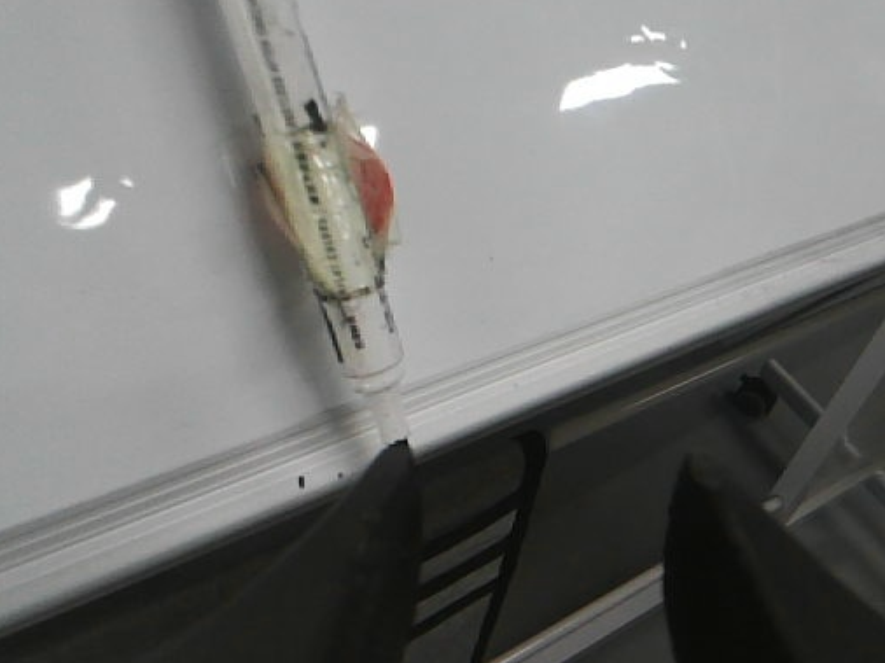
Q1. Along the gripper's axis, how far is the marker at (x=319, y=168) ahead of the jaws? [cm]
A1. 8.7 cm.

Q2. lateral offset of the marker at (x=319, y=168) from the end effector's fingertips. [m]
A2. Left: 0.049 m.

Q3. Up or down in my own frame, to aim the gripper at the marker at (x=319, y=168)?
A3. Up.

